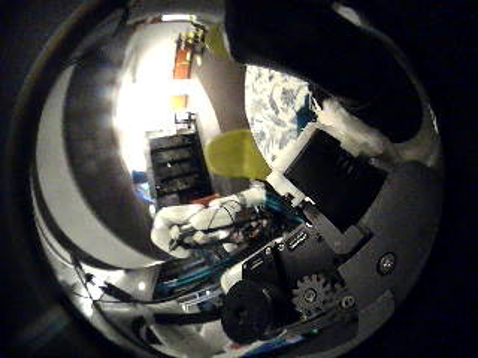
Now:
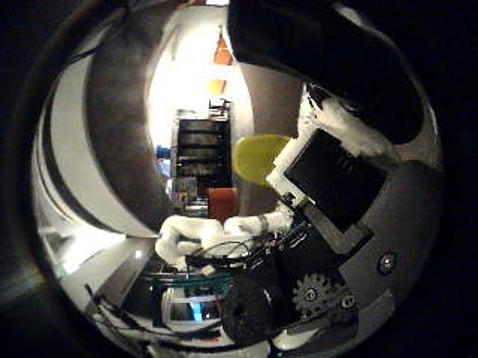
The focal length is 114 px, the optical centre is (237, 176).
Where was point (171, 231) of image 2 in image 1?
[162, 221]
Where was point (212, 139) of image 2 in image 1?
[185, 153]
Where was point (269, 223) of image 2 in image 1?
[246, 197]
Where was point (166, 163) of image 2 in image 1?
[145, 187]
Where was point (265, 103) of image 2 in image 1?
[226, 108]
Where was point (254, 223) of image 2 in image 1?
[234, 200]
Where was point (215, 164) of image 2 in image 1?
[193, 178]
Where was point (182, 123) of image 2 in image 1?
[153, 142]
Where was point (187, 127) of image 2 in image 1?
[158, 146]
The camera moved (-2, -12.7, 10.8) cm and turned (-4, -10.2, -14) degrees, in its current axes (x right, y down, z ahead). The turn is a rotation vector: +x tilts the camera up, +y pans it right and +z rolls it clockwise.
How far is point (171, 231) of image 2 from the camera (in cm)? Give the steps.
In image 1: (162, 221)
Lens distortion: too large to triangulate
Depth ≈ 38.3 cm
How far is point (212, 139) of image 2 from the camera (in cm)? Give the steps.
In image 1: (185, 153)
Lens distortion: small
With the camera's turn undone = (185, 153) rotated by (4, 10.2, 14) degrees = (215, 137)
Parallax in x = 215 − 212 = 3 px, too small to triangulate
Depth ≈ 370.5 cm
